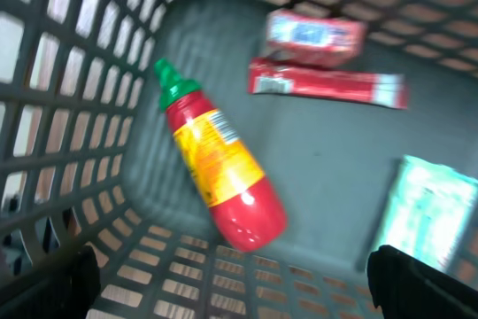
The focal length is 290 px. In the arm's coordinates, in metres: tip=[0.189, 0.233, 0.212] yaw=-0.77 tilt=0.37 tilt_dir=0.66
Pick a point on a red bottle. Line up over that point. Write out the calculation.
Red bottle: pixel (240, 198)
Where the gripper would land: (227, 186)
Error right in the picture ≈ 0.010 m
Error up in the picture ≈ -0.009 m
Picture right, in the arm's axes = (cos(yaw), sin(yaw)) = (cos(-0.77), sin(-0.77)) = (0.718, -0.696)
Picture up, in the arm's axes = (-sin(yaw), cos(yaw)) = (0.696, 0.718)
Move = error right · picture right + error up · picture up = 0.010 · (0.718, -0.696) + (-0.009) · (0.696, 0.718) = (0.001, -0.013) m
New position = tip + move = (0.189, 0.233) + (0.001, -0.013) = (0.190, 0.220) m
Length of the move = √(0.001² + (-0.013)²) = 0.013 m
Lined up already (within 0.02 m)? 0.013 < 0.02, so yes
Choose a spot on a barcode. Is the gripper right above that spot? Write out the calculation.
Barcode: pixel (218, 120)
Where the gripper would land: (227, 186)
Error right in the picture ≈ -0.008 m
Error up in the picture ≈ 0.052 m
Picture right, in the arm's axes = (cos(yaw), sin(yaw)) = (cos(-0.77), sin(-0.77)) = (0.718, -0.696)
Picture up, in the arm's axes = (-sin(yaw), cos(yaw)) = (0.696, 0.718)
Move = error right · picture right + error up · picture up = -0.008 · (0.718, -0.696) + 0.052 · (0.696, 0.718) = (0.030, 0.043) m
New position = tip + move = (0.189, 0.233) + (0.030, 0.043) = (0.219, 0.276) m
Length of the move = √(0.030² + 0.043²) = 0.052 m
Lined up (within 0.02 m)? 0.052 ≥ 0.02, so no
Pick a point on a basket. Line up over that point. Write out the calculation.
Basket: pixel (87, 114)
Where the gripper would land: (227, 186)
Error right in the picture ≈ -0.096 m
Error up in the picture ≈ 0.053 m
Picture right, in the arm's axes = (cos(yaw), sin(yaw)) = (cos(-0.77), sin(-0.77)) = (0.718, -0.696)
Picture up, in the arm's axes = (-sin(yaw), cos(yaw)) = (0.696, 0.718)
Move = error right · picture right + error up · picture up = -0.096 · (0.718, -0.696) + 0.053 · (0.696, 0.718) = (-0.032, 0.105) m
New position = tip + move = (0.189, 0.233) + (-0.032, 0.105) = (0.157, 0.338) m
Length of the move = √((-0.032)² + 0.105²) = 0.110 m
Lined up already (within 0.02 m)? 0.110 ≥ 0.02, so no
